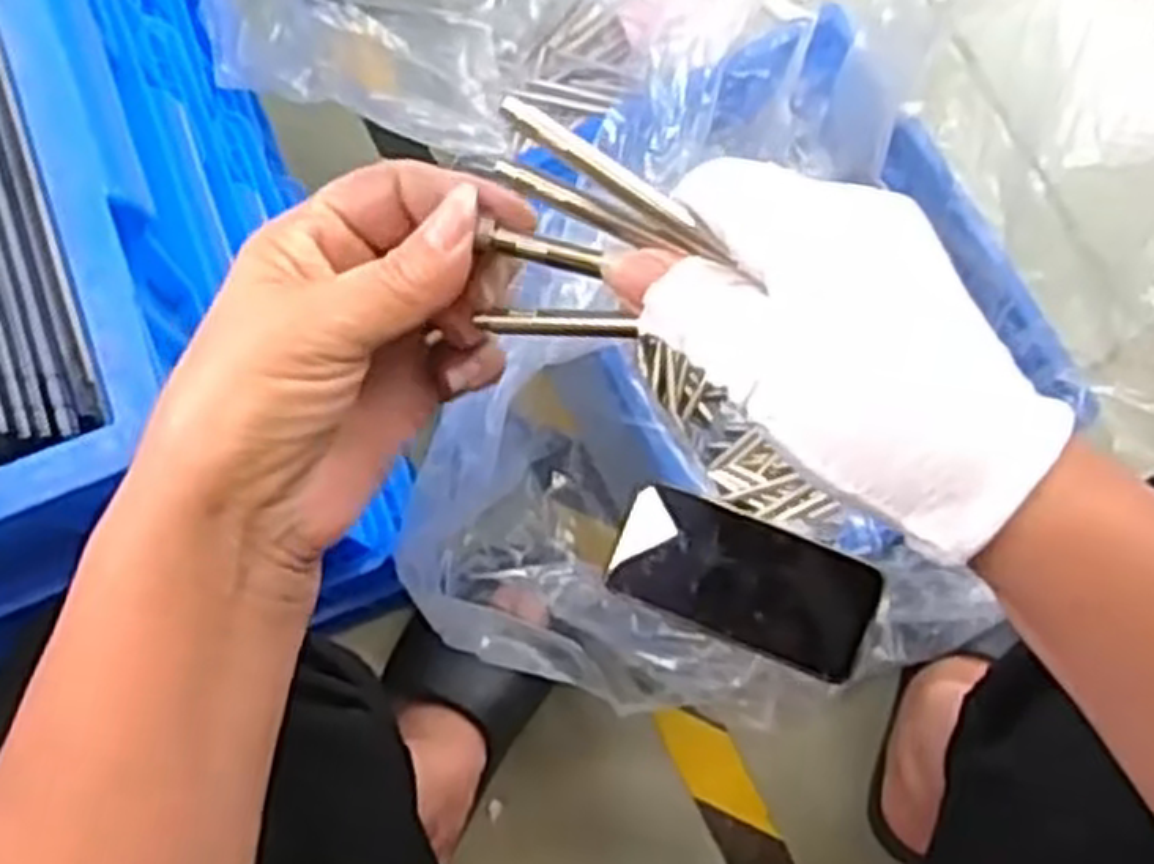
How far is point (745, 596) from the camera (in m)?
0.71
